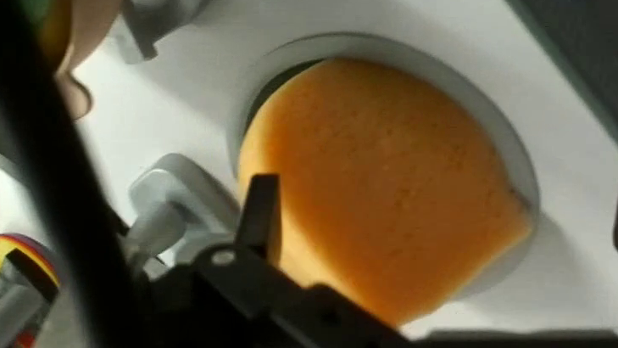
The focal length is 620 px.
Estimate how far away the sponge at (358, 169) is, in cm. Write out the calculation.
Physical size: about 11.4 cm
Edge pixels: (287, 81), (456, 291)
Size in the image = sqrt((456 - 287)^2 + (291 - 81)^2) = 270 px
Depth = focal length * physical size / size in the image = 620 * 11.4 / 270 = 26.2 cm
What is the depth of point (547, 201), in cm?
27.5
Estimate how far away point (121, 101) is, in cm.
36.5
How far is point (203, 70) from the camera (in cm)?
32.8
